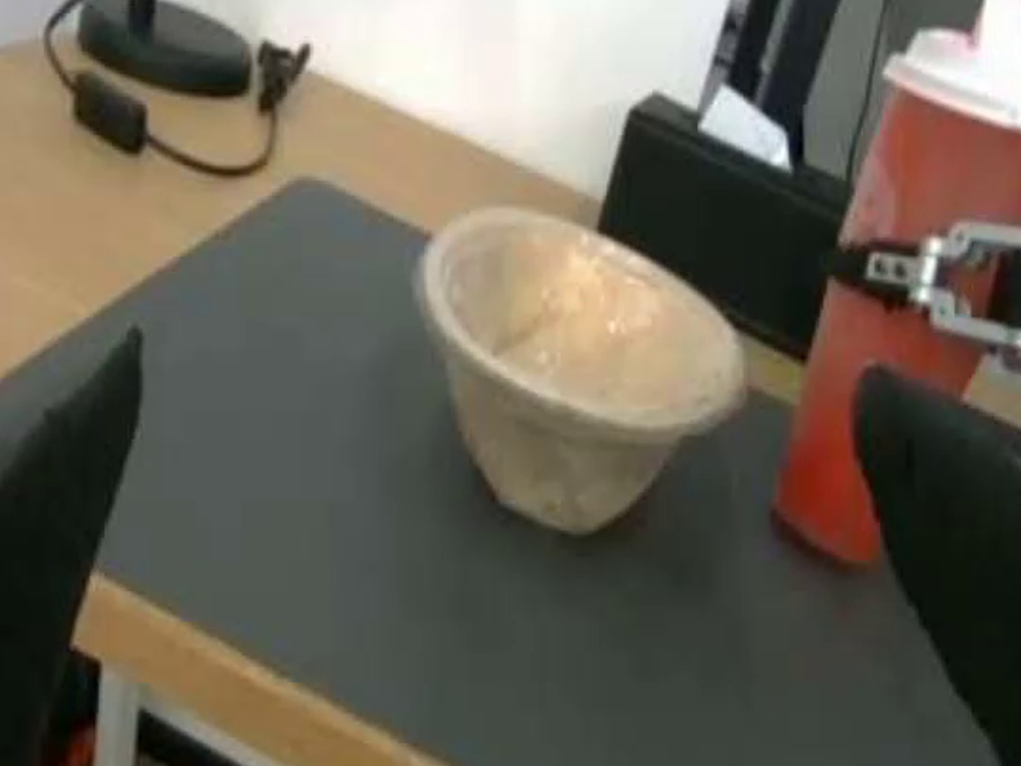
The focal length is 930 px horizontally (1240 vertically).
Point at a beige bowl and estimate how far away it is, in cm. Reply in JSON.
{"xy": [586, 358], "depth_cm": 49.4}
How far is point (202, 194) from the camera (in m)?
0.61
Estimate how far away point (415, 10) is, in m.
0.91
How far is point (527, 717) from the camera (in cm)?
33.6
